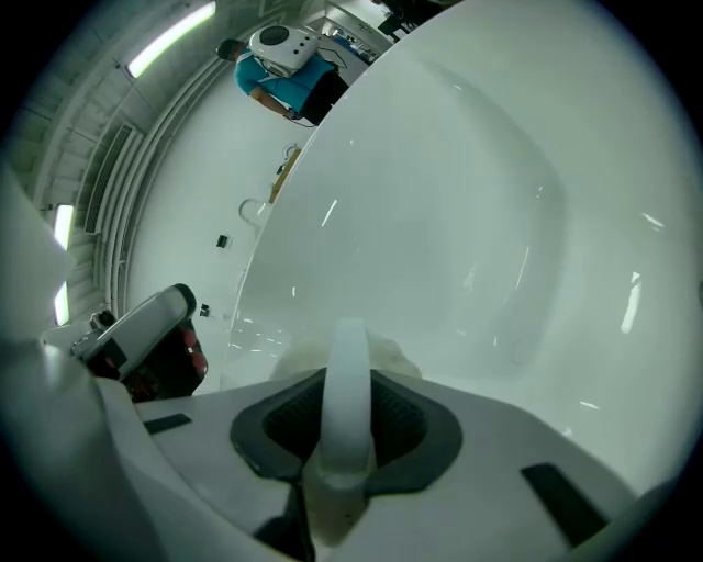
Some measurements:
Quick sanity check: the spot at <264, 212> more than 0.86 m out from the camera?

yes

Is the spot at <236, 195> or the spot at <215, 332> the nearer one?

The spot at <236, 195> is closest.

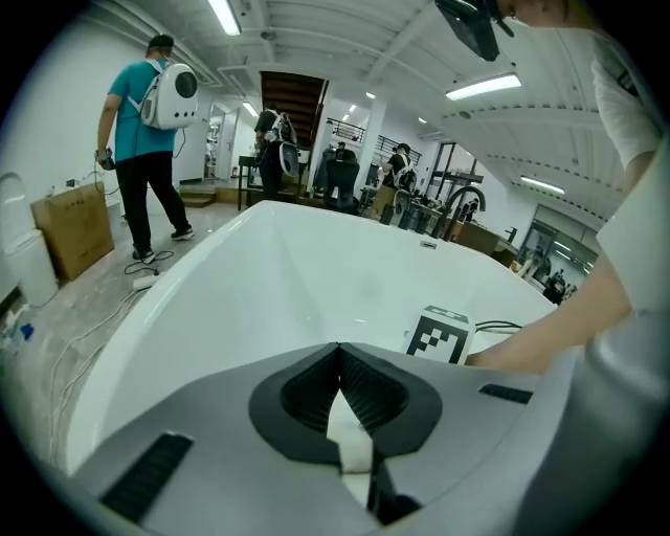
Quick sanity check: the spot at <225, 210> more than 3.3 m out from the camera?

no

Is the spot at <460, 280> or the tub near <314, 272> the nearer one?

The tub near <314, 272> is closest.

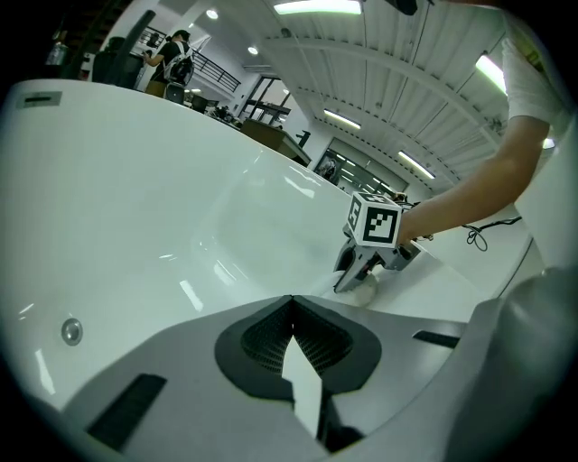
Quick sanity check: the spot at <316, 124> more than 2 m out from the camera?

yes

Is the spot at <175, 311> or the spot at <372, 263> the nearer one?

The spot at <372, 263> is closest.

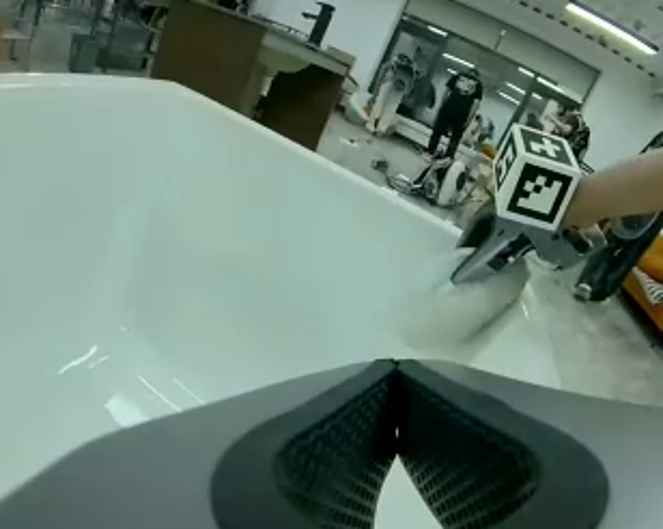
Quick sanity check: the spot at <91, 153> more than 0.7 m out from the camera?

no

Is the spot at <308, 308> or the spot at <569, 24> the nearer one?

The spot at <308, 308> is closest.

